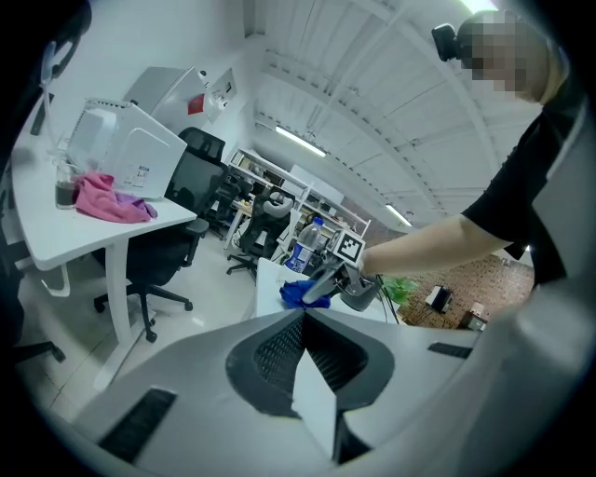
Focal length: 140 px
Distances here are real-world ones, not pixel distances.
As the crow flies, pixel (342, 276) to pixel (349, 142) is three hundred eighteen centimetres.
As the crow flies, pixel (257, 273) to pixel (270, 115) is three hundred eighty-nine centimetres.
As the crow flies, pixel (276, 199) to pixel (182, 179) is ninety centimetres.
From where the picture was taken, pixel (276, 199) is about one hundred forty-five centimetres away.
Ranking pixel (182, 179) and pixel (270, 115) by depth, the farther comes out as pixel (270, 115).
Pixel (257, 273) lies at roughly forty-three centimetres from the camera.
